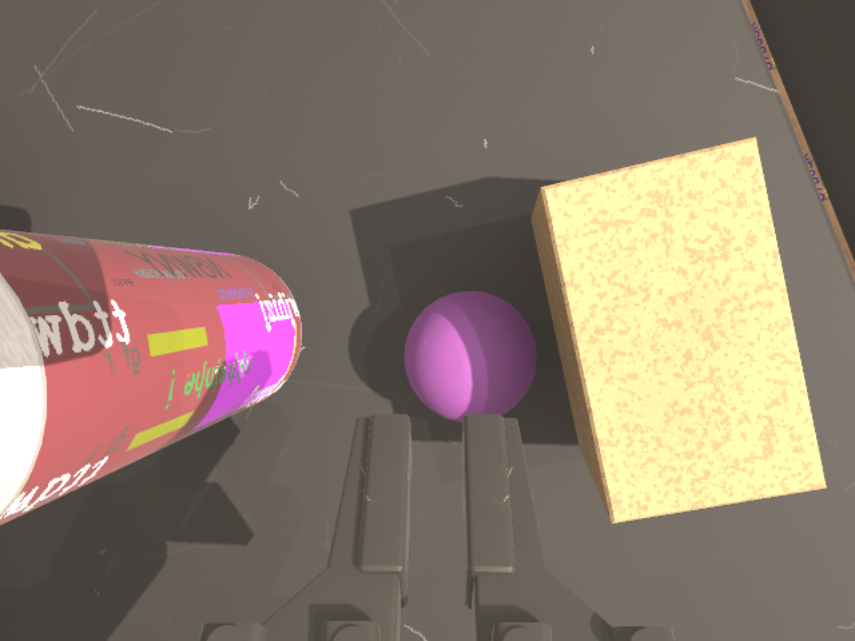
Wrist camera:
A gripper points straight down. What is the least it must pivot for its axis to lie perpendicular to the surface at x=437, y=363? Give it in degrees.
24

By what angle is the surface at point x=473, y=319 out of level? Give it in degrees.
38

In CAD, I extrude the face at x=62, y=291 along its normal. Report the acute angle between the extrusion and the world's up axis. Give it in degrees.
90

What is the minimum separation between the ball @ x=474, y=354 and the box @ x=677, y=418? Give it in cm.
0.7

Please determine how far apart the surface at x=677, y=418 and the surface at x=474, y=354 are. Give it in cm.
5.7

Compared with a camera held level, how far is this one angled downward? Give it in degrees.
82

